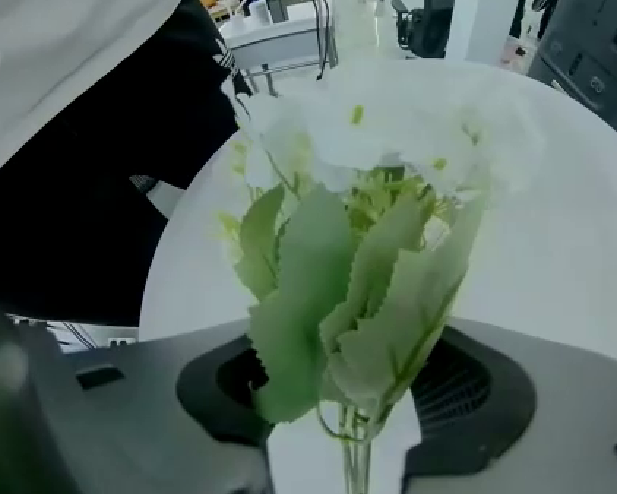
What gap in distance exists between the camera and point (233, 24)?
840 mm

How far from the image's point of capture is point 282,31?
72.1 centimetres

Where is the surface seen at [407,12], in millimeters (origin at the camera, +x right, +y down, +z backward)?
(587, -1532, -851)

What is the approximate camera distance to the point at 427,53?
3.191ft

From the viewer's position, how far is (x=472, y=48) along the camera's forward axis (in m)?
0.595

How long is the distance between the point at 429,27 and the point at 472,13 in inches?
19.30

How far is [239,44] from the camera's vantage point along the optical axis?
2.566 feet

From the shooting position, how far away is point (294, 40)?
758 mm

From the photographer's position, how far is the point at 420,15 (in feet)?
2.585

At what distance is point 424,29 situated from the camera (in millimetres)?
827

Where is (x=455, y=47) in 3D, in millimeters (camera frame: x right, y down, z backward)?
(723, -1007, -677)

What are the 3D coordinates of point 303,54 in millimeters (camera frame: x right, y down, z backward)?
(-65, -908, -824)

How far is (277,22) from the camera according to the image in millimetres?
704
